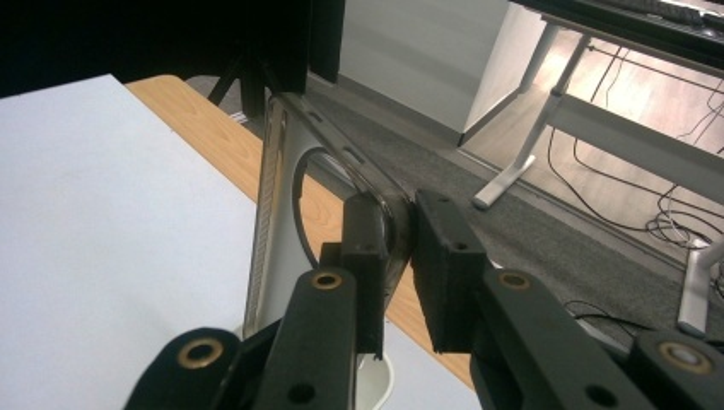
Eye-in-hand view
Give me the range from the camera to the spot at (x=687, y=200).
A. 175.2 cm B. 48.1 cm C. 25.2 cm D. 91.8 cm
A. 175.2 cm
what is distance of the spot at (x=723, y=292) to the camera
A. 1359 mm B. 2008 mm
A. 1359 mm
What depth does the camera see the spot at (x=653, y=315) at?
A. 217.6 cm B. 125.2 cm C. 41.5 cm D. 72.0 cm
B. 125.2 cm
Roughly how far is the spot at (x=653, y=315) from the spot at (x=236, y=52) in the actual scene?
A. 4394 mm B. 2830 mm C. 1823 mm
C. 1823 mm
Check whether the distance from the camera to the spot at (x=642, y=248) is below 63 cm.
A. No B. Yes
A. No
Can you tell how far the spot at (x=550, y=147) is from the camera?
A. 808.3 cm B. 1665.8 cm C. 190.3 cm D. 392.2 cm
C. 190.3 cm
